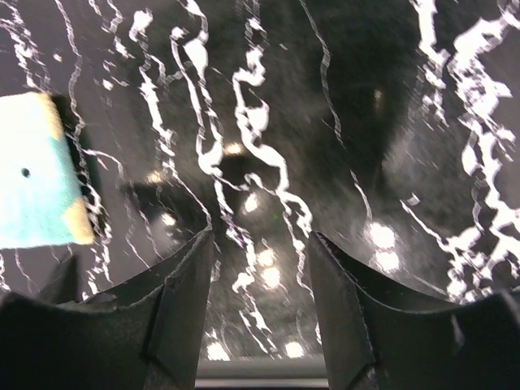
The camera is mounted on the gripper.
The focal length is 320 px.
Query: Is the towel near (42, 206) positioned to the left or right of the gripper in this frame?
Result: Left, that's it.
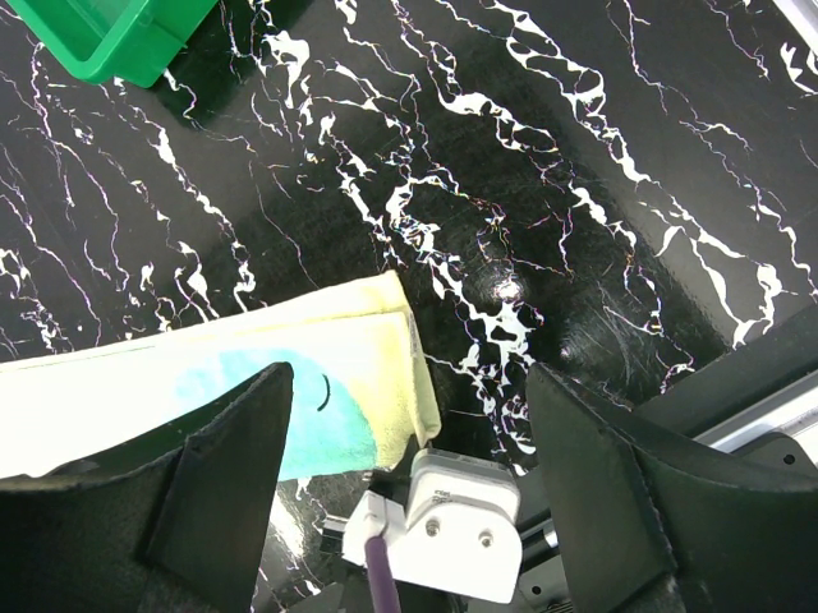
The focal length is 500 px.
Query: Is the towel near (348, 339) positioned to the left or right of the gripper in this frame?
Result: Left, that's it.
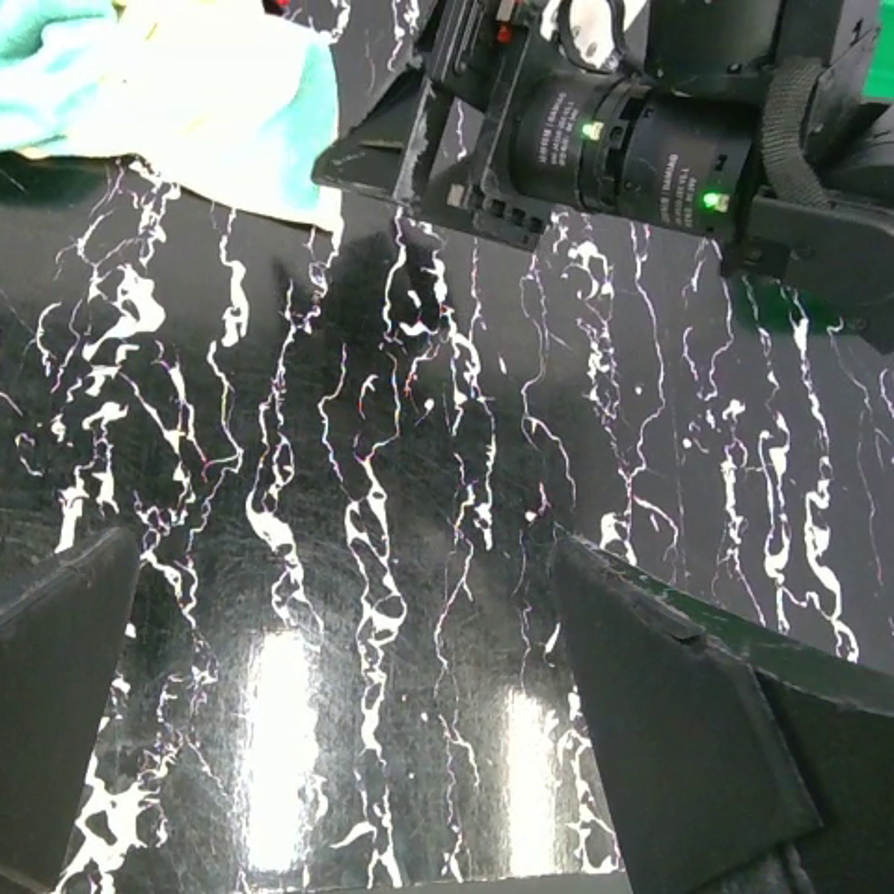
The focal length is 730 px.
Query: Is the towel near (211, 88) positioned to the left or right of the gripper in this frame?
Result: Left, that's it.
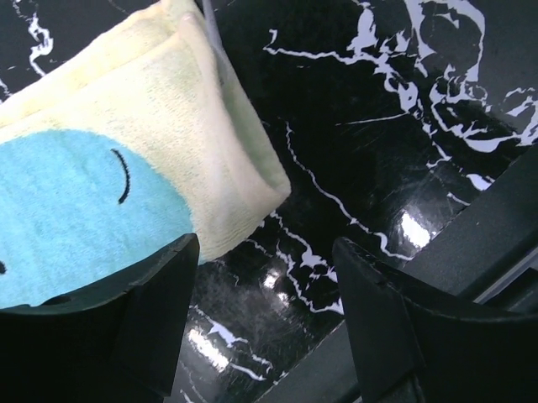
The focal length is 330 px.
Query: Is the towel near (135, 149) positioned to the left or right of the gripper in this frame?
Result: Left, that's it.
